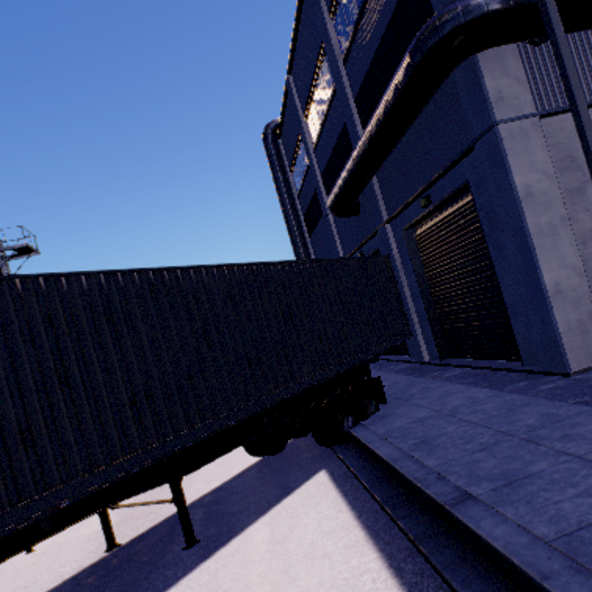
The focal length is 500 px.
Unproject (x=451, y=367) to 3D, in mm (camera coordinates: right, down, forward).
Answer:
(4736, 2158, 14625)

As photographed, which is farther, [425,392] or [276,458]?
[425,392]

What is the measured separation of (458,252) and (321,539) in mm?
9724

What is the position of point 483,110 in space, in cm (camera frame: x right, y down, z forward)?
(376, -368, 972)

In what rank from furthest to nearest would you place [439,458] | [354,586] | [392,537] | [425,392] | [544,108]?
[425,392], [544,108], [439,458], [392,537], [354,586]

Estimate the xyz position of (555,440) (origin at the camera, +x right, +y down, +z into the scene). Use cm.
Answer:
(313, 175, 571)

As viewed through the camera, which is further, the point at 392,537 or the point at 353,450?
the point at 353,450

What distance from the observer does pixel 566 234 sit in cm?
934

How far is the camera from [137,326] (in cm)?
664

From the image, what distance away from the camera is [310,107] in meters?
24.4

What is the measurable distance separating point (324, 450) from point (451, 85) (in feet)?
27.5

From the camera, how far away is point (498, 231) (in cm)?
1063

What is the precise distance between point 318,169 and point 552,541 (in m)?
23.5

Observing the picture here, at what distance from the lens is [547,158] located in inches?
373

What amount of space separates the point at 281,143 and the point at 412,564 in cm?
3207

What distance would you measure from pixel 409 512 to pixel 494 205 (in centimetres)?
701

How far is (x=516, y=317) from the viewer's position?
10.8 meters

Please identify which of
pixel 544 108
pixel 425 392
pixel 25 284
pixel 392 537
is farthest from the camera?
pixel 425 392

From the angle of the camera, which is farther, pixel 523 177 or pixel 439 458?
pixel 523 177

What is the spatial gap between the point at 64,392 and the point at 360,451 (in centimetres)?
499

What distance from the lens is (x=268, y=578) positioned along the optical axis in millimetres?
5202

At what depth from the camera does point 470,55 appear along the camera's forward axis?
9.00 m

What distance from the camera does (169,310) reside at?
7.10m
